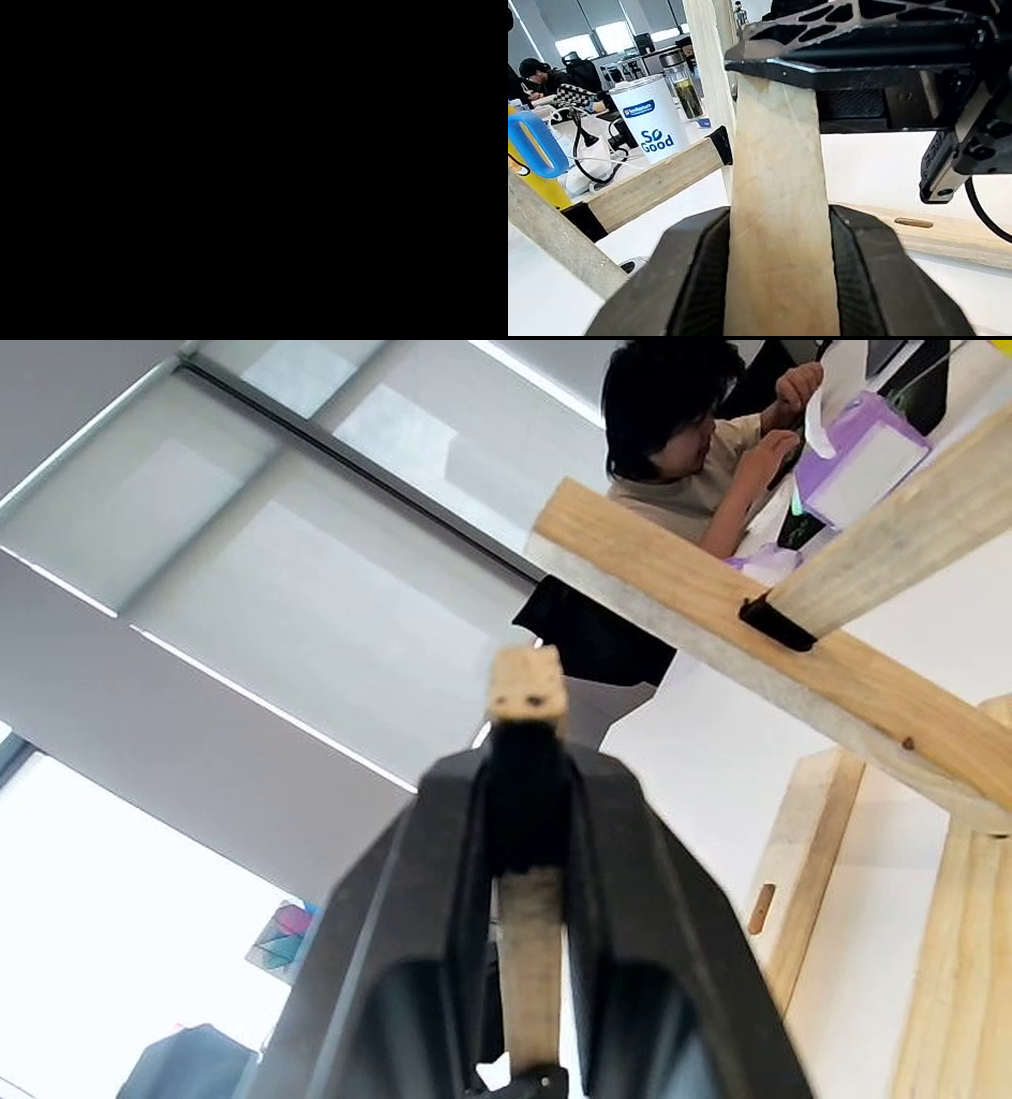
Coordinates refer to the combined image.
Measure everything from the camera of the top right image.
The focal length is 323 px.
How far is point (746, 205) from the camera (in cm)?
9.0
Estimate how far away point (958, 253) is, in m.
0.27
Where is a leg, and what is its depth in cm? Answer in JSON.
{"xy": [772, 159], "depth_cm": 9.4}
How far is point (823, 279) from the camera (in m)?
0.08
